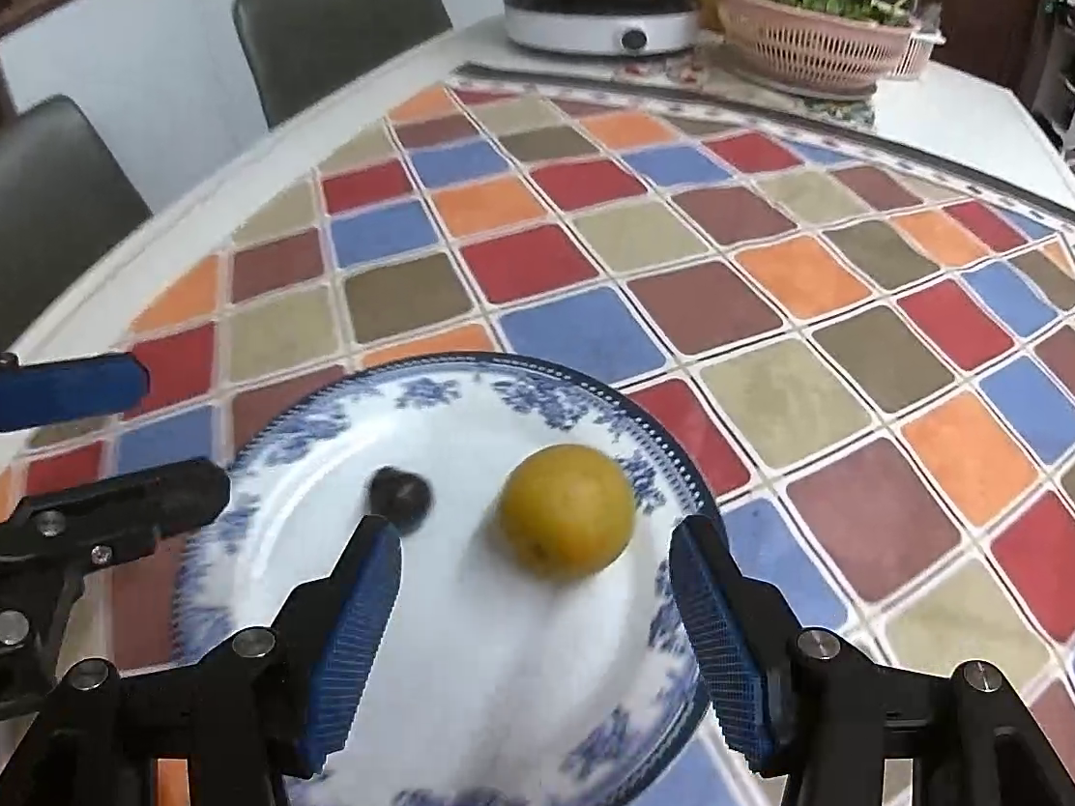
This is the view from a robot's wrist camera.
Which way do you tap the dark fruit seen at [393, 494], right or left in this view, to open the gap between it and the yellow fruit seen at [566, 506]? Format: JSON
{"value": "left"}
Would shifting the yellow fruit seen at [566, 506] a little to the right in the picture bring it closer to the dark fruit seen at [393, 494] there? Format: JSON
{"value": "no"}
